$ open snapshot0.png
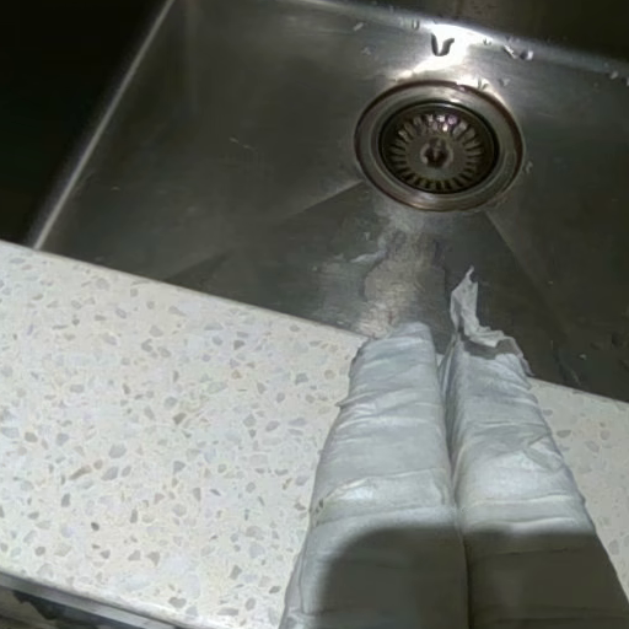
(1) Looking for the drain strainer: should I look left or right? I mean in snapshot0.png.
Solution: right
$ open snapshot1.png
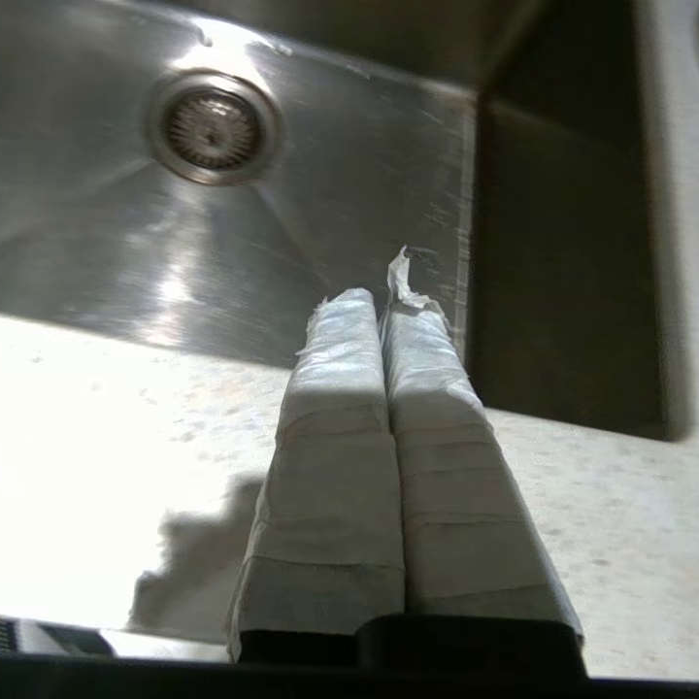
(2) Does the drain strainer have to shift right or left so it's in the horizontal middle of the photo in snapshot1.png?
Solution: right
